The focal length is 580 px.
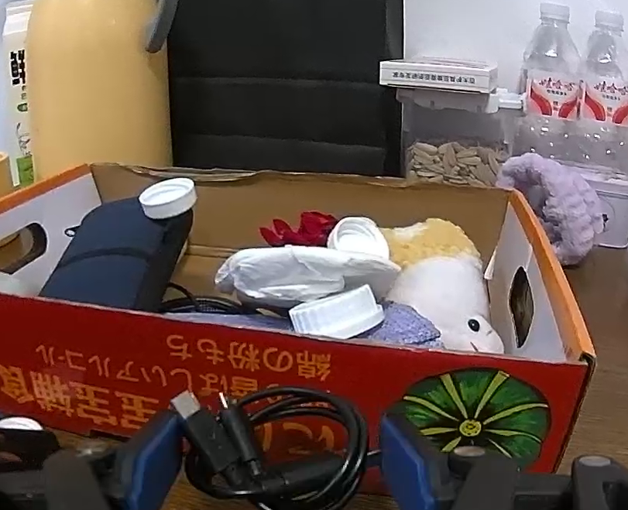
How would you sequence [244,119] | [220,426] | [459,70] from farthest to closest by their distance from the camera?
[244,119] → [459,70] → [220,426]

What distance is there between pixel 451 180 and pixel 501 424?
373 mm

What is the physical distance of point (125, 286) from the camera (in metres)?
0.254

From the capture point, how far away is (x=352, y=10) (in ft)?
1.677

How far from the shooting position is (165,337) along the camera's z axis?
196 mm

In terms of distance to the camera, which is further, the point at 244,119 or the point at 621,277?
the point at 244,119

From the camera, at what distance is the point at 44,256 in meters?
0.366

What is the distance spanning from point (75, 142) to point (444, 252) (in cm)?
34.2

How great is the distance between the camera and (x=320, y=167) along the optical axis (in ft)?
1.868

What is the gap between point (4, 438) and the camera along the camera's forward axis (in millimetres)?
161

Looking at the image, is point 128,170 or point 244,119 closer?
point 128,170

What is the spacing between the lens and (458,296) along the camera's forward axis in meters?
0.277

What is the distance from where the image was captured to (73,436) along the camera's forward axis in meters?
0.230

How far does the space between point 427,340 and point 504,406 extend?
0.059 m

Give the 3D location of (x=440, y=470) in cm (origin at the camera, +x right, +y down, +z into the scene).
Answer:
(2.3, 3.7, 9.4)

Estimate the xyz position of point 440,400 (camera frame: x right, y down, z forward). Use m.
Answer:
(0.042, 0.048, 0.183)

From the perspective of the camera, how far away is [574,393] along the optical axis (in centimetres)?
17.3

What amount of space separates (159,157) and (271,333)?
15.01 inches

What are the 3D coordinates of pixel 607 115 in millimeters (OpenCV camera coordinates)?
(303, -146, 529)

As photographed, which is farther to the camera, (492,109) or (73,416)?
(492,109)

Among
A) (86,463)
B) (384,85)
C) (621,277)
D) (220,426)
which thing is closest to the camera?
(86,463)

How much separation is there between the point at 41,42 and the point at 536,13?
19.87 inches

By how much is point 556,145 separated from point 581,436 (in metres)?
0.394
